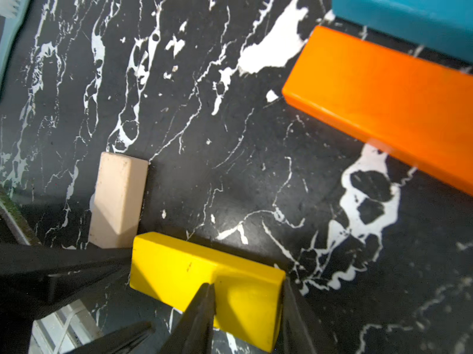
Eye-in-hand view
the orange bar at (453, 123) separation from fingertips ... 0.101 m
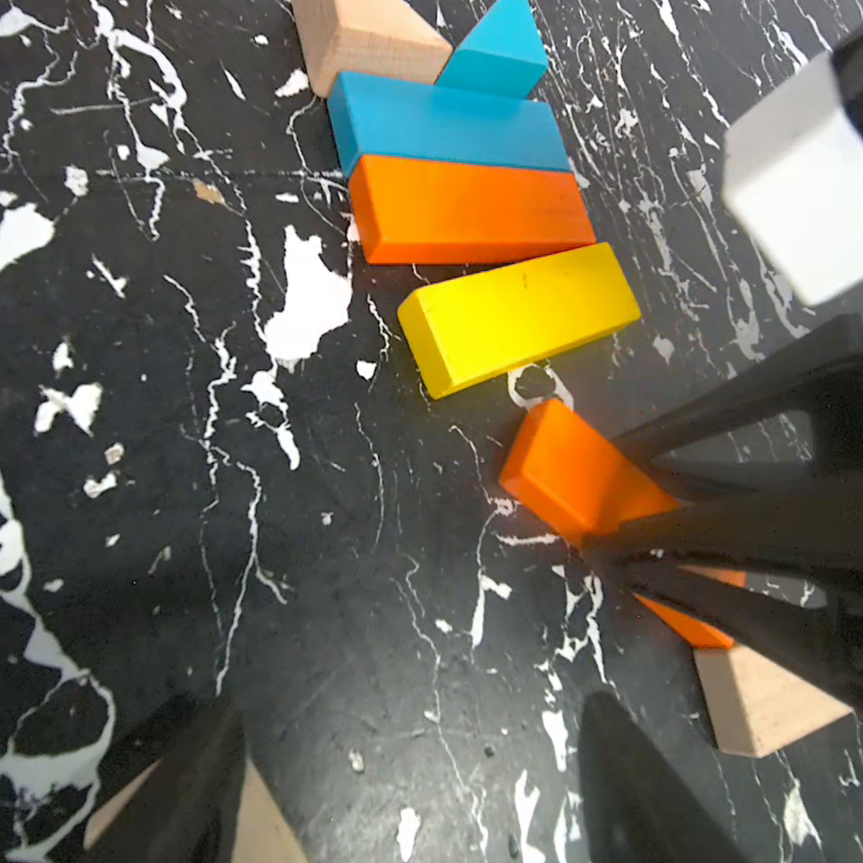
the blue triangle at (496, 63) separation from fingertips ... 0.195 m
